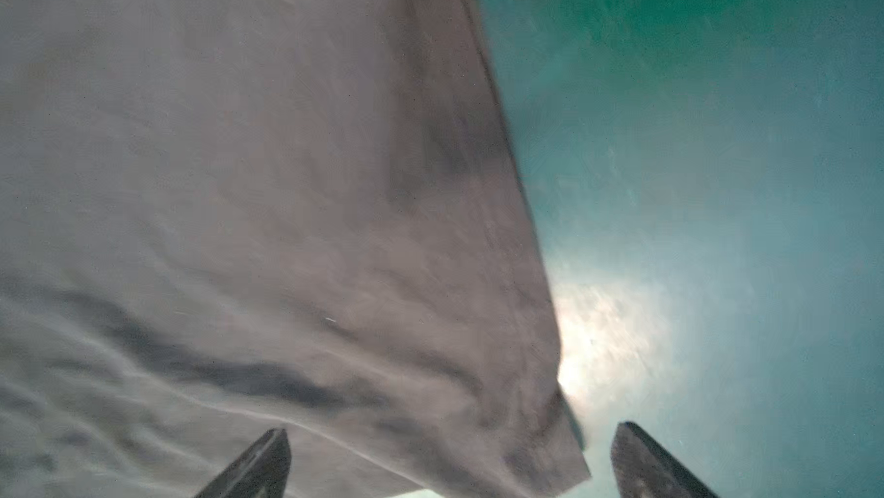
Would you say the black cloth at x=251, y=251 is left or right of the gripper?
Left.
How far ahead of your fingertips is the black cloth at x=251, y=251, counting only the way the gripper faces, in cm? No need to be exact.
13 centimetres.
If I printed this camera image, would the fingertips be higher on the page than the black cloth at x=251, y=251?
No.
